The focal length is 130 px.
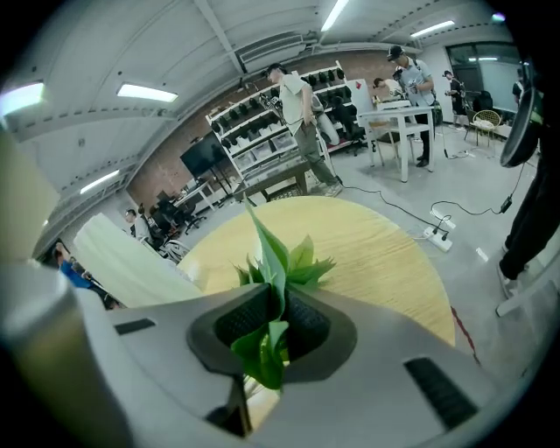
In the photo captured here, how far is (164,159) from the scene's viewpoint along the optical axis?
2969 mm

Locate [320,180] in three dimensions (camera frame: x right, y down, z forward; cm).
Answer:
(57.2, -53.9, 170.0)

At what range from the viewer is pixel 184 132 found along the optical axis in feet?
8.828

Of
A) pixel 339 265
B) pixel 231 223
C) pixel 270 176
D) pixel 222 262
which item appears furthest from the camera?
pixel 270 176

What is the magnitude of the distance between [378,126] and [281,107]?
1175mm

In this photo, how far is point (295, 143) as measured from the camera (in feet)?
8.285

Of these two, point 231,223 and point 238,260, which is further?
point 231,223

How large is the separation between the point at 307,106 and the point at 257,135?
172.9 centimetres

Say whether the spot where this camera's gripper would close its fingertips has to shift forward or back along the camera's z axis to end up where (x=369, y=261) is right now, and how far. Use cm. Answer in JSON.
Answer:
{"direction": "forward", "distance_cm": 4.4}

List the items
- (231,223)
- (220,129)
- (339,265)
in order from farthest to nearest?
1. (220,129)
2. (231,223)
3. (339,265)

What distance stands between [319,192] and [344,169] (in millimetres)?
810

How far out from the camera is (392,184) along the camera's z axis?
1.231 meters

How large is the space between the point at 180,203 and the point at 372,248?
4399 millimetres

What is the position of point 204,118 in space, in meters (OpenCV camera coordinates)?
(-1.869, -2.576, 2.582)

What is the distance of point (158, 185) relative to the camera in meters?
3.346

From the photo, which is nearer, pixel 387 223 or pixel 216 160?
pixel 387 223

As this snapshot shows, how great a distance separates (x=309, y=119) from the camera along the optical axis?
45.00 inches

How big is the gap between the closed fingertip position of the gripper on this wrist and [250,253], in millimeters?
171

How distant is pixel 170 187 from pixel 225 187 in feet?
6.381

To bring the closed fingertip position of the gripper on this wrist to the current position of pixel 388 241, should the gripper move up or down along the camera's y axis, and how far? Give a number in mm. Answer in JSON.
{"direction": "up", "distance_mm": 24}

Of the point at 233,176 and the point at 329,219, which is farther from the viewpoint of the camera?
the point at 233,176

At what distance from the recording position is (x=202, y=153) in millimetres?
2845

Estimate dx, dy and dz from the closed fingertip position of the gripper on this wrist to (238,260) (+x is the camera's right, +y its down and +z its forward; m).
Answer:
(-0.078, 0.032, 0.161)

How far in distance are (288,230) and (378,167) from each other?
2.142 meters

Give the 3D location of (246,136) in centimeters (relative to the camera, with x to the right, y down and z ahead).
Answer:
(-67.7, -176.7, 248.1)

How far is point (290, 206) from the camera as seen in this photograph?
1.147ft

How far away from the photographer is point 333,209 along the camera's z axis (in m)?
0.264
